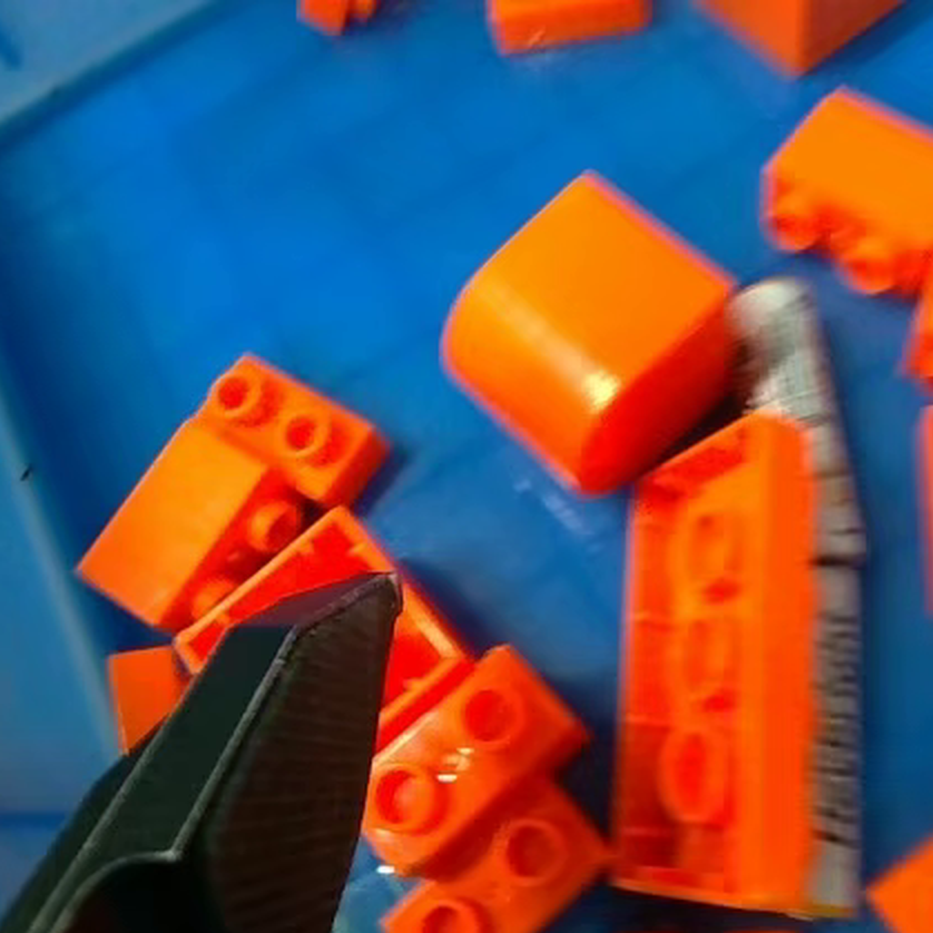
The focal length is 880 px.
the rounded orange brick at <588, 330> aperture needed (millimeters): 40
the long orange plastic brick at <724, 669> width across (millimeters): 28
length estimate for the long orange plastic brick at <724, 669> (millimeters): 66
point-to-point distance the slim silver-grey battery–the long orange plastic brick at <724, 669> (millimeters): 21
